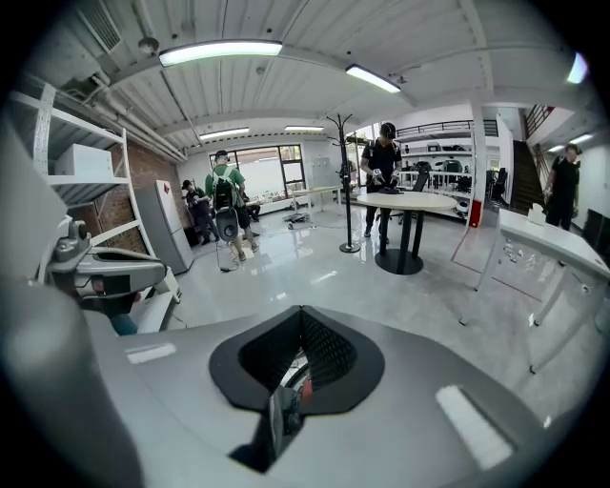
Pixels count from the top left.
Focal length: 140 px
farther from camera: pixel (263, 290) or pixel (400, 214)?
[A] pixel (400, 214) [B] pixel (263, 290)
A
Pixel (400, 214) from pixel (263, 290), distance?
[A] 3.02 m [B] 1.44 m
A
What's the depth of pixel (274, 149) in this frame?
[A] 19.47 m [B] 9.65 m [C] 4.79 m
C
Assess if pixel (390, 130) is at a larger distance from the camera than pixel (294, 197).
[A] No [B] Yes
A
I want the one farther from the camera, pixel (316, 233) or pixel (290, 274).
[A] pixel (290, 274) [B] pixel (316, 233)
B
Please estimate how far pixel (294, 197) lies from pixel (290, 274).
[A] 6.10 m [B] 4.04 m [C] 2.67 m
C
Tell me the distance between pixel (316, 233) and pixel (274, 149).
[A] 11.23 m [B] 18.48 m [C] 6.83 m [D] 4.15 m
D
